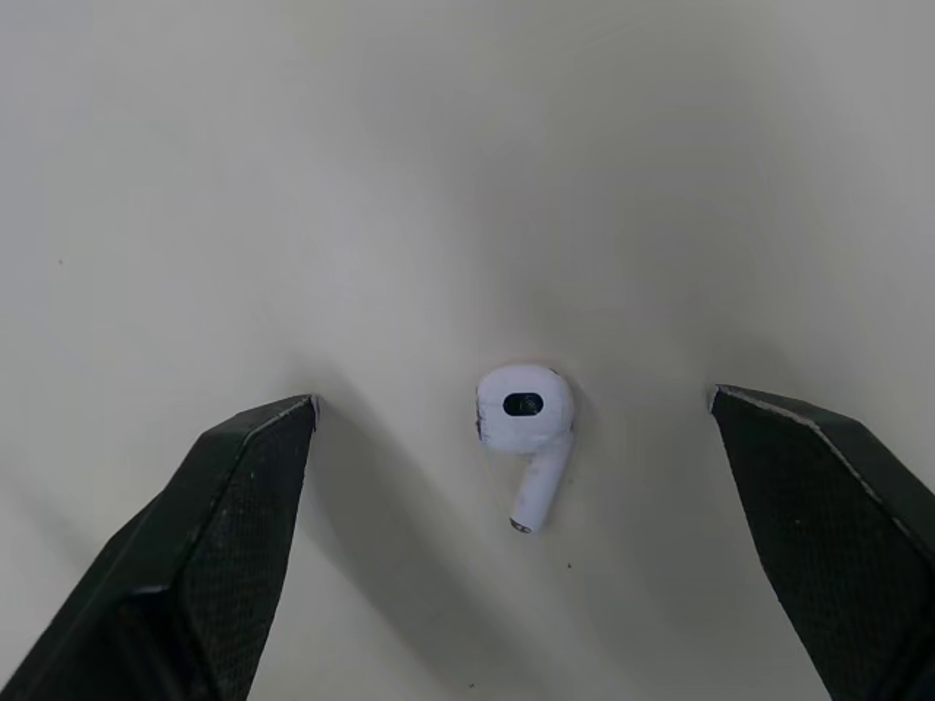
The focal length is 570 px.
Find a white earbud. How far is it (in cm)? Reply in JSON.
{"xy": [523, 400], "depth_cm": 9.8}
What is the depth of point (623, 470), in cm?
10.5
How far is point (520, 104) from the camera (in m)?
0.093
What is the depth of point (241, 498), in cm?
7.0
